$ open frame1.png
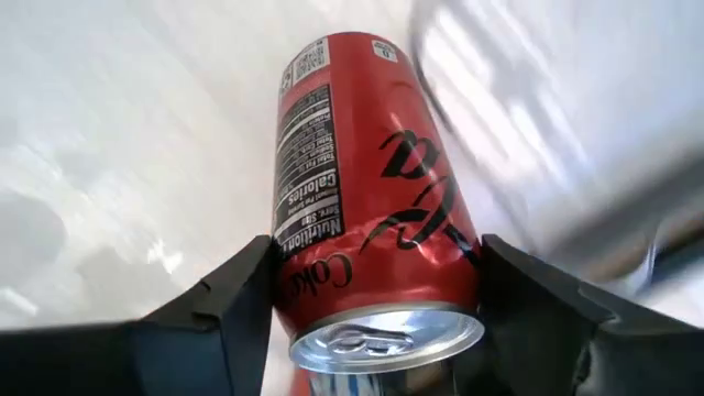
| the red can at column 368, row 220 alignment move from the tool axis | 0.2 inches left, 0.7 inches up |
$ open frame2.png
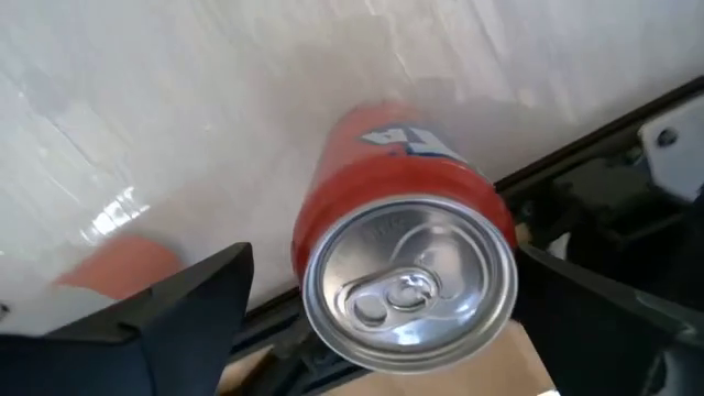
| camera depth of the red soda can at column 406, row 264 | 3.5 inches |
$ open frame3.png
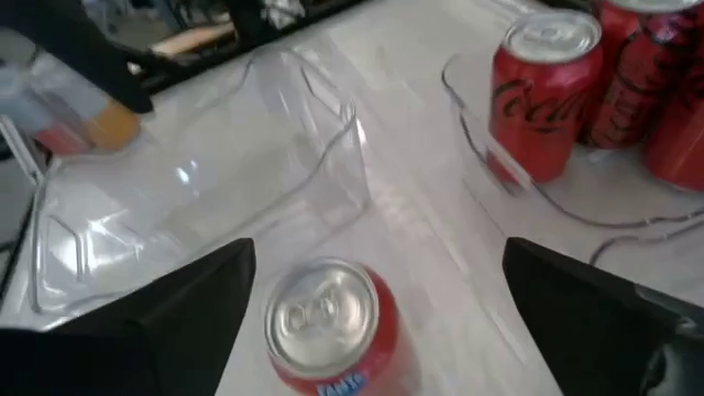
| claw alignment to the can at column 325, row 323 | 0.8 inches left, 2.0 inches down |
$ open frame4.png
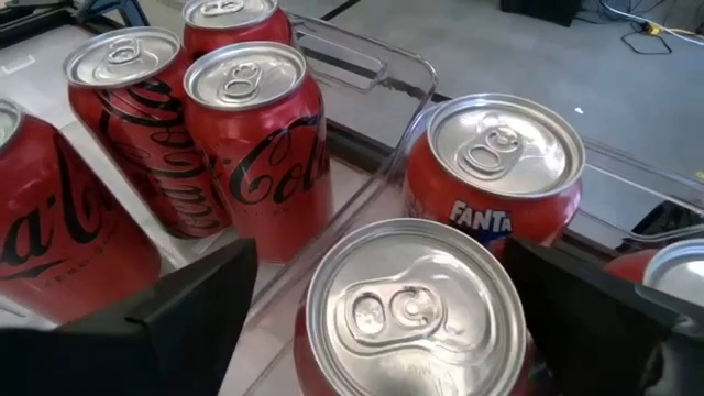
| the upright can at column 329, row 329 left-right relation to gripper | left |
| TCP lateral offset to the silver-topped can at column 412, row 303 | 0.3 inches right |
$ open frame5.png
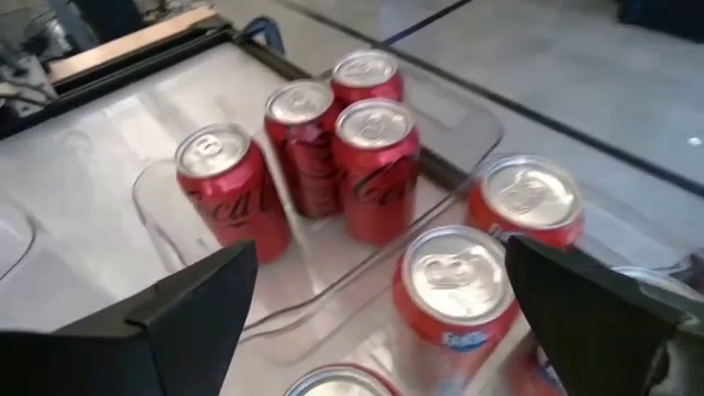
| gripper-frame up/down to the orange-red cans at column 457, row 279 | 1.9 inches down |
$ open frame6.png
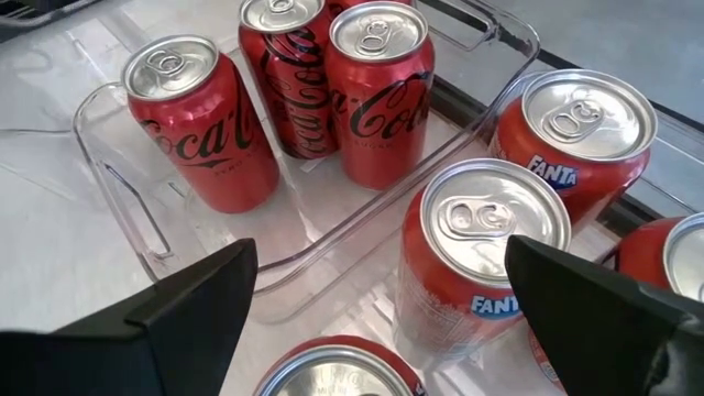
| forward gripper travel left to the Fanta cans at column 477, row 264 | 0.7 inches |
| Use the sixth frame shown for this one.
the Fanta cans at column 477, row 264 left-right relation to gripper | right |
